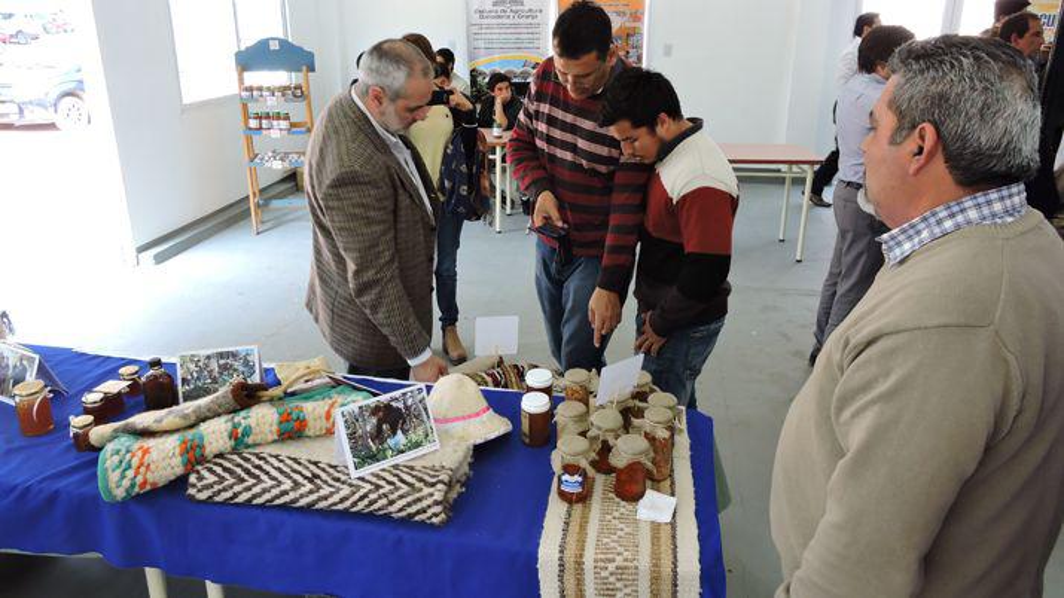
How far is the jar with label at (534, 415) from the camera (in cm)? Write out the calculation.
Endpoints: (536, 390), (536, 447)
Actual size: about 12.2 cm
Apparent size = 447 - 390 = 57 px
Focal length: about 720 px
Depth = focal length * actual size / apparent size = 720 * 12.2 / 57 = 154.1 cm
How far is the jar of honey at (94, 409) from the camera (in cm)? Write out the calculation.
Endpoints: (97, 391), (97, 424)
Actual size: about 7.3 cm
Apparent size = 424 - 391 = 33 px
Depth = focal length * actual size / apparent size = 720 * 7.3 / 33 = 159.3 cm
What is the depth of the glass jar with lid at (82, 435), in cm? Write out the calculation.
Endpoints: (82, 414), (82, 451)
Actual size: about 8.0 cm
Apparent size = 451 - 414 = 37 px
Depth = focal length * actual size / apparent size = 720 * 8.0 / 37 = 155.7 cm
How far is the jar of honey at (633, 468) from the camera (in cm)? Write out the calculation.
Endpoints: (630, 433), (630, 502)
Actual size: about 13.1 cm
Apparent size = 502 - 433 = 69 px
Depth = focal length * actual size / apparent size = 720 * 13.1 / 69 = 136.7 cm
